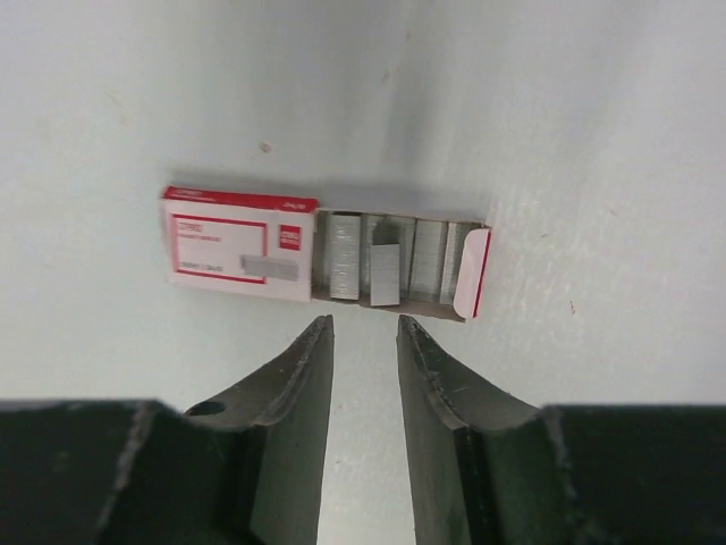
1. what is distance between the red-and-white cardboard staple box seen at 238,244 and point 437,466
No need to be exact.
15 cm
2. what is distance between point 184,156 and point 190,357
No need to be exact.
10 cm
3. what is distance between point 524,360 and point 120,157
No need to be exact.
20 cm
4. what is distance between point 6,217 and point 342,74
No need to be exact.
18 cm
